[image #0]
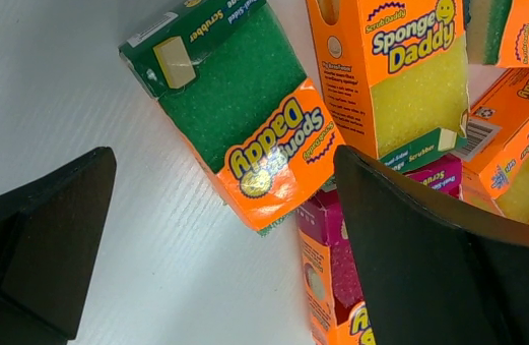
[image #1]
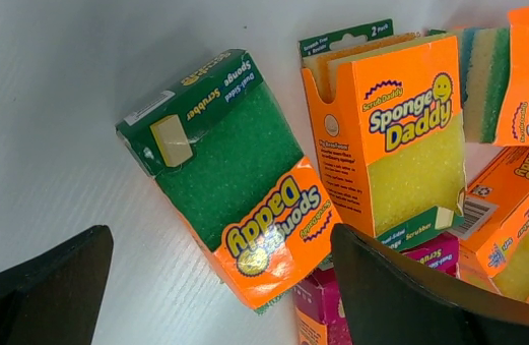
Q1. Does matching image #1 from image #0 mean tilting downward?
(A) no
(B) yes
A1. (A) no

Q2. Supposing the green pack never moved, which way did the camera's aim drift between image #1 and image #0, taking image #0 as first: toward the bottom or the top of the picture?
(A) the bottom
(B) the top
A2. (B) the top

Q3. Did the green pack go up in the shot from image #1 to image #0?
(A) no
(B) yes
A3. (B) yes

